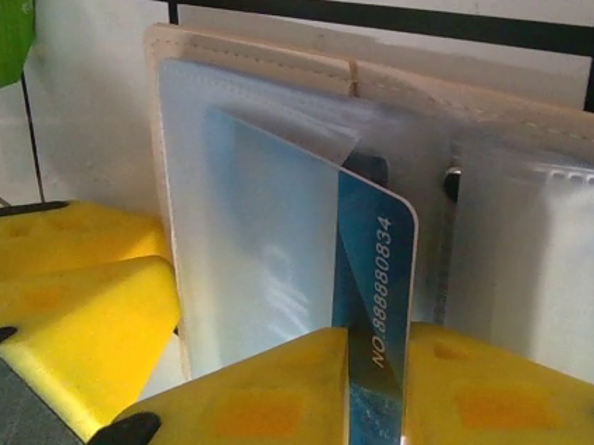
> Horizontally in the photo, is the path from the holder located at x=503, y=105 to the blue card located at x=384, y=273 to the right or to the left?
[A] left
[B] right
A
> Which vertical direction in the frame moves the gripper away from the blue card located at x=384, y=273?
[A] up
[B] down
B
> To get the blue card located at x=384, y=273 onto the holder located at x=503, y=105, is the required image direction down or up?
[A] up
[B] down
A
